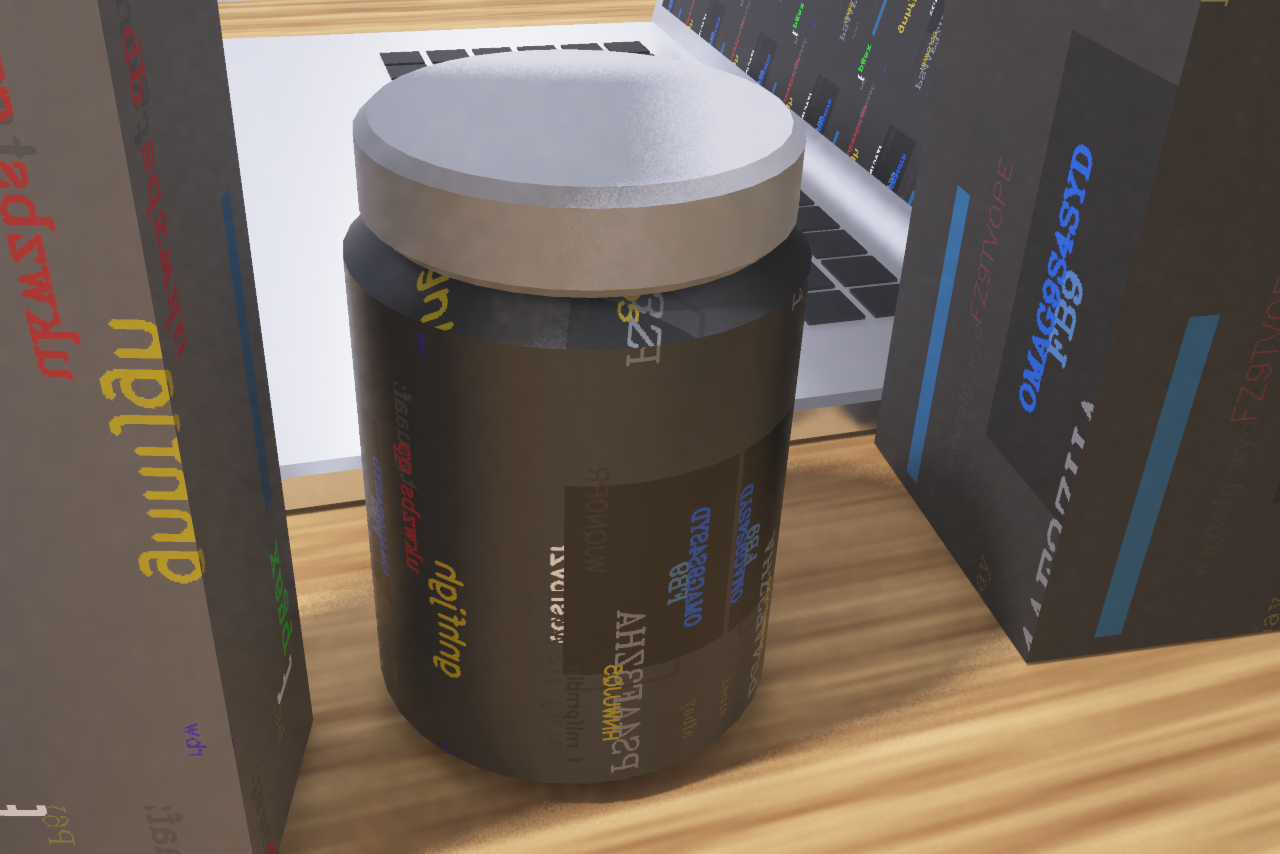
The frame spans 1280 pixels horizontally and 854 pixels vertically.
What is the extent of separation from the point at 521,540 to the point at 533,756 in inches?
1.66

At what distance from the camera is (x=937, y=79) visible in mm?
255

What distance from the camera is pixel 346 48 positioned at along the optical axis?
0.527 meters

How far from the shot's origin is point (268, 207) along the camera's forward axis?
15.05 inches

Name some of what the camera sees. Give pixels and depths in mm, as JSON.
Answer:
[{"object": "jar", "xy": [574, 399], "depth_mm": 166}]

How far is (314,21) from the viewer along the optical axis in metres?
0.606

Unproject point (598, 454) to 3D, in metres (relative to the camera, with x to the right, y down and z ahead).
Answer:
(-0.006, 0.004, 0.171)

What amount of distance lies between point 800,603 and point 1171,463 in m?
0.074

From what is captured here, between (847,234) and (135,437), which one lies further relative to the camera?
(847,234)

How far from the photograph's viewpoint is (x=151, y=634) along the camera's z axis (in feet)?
0.522

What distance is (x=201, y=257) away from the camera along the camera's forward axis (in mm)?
152

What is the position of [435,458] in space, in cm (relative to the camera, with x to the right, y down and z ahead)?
(-2.8, 0.4, 17.7)

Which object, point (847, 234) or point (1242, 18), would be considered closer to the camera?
point (1242, 18)

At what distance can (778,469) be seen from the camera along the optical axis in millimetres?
196

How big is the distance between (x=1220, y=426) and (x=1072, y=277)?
0.122ft

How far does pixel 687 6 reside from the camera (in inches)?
21.52

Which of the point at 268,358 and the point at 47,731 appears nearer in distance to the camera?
the point at 47,731

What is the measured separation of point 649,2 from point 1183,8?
1.686 feet
